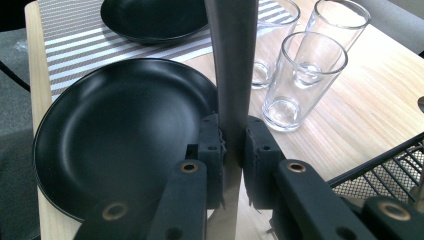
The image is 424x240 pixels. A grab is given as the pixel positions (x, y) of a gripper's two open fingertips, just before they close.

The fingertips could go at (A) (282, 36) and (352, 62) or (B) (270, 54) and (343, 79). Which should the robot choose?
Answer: B

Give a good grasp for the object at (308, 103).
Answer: [[267, 58], [343, 88]]

